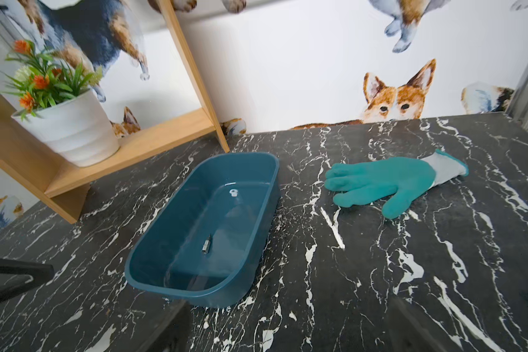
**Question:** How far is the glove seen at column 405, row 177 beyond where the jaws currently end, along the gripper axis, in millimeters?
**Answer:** about 253 millimeters

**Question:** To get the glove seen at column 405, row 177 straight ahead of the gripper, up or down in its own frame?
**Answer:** down

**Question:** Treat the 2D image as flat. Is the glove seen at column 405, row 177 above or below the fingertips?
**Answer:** above

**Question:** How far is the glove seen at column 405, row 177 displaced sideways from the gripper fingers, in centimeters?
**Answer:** right: 18.7 centimeters

